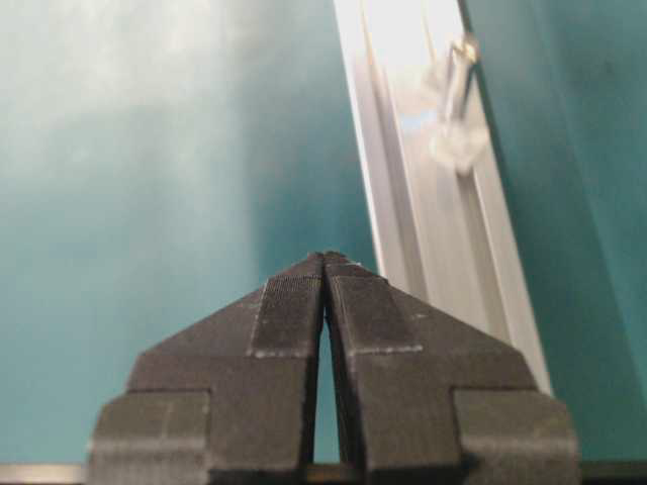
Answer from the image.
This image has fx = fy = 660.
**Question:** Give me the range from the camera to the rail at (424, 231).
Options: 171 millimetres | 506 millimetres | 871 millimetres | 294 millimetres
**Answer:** 294 millimetres

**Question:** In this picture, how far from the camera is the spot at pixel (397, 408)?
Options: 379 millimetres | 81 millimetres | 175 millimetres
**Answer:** 81 millimetres

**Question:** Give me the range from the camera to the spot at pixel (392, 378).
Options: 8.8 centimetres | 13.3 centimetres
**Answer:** 8.8 centimetres

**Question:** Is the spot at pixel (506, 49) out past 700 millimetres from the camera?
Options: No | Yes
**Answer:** No

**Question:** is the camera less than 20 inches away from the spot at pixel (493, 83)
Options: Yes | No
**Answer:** Yes

